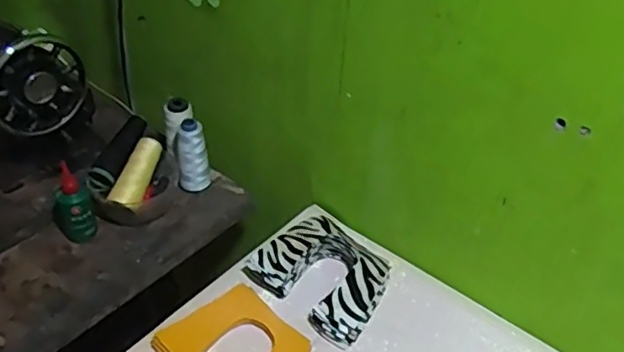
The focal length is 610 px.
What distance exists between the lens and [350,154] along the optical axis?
83.4cm

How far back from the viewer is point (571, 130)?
58.7 centimetres

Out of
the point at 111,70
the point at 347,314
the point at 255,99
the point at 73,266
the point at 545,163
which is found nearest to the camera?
the point at 545,163

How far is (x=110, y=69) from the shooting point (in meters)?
1.159

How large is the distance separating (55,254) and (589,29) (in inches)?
27.94

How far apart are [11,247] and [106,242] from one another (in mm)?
121

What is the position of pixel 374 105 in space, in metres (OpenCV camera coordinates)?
(0.078, -0.087, 0.753)

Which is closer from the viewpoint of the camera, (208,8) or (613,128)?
(613,128)

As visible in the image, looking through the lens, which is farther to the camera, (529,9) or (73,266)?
(73,266)

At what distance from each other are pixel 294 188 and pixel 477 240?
29.4 centimetres

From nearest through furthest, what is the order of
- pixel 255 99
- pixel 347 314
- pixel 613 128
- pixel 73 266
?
pixel 613 128 → pixel 347 314 → pixel 73 266 → pixel 255 99

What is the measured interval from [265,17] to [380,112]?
0.208 metres

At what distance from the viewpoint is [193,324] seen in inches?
28.75

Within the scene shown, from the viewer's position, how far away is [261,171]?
0.944 m

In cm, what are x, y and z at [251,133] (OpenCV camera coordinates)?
(-9.2, -6.6, 95.1)

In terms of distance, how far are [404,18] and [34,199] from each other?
0.576 meters

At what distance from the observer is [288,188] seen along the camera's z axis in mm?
922

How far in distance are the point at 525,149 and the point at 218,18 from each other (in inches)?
18.73

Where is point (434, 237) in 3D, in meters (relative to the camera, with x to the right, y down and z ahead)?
(0.161, 0.081, 0.801)

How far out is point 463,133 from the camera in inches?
26.80

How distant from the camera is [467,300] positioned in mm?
787

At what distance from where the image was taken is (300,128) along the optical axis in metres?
0.879

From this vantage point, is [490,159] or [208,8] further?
[208,8]
